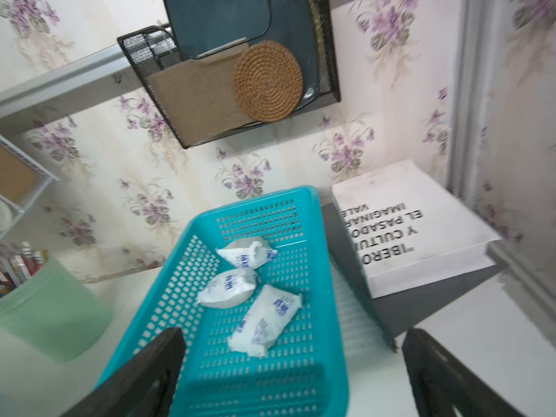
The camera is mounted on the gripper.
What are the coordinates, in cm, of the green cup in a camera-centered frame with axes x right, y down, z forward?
(-38.9, 16.3, 38.3)
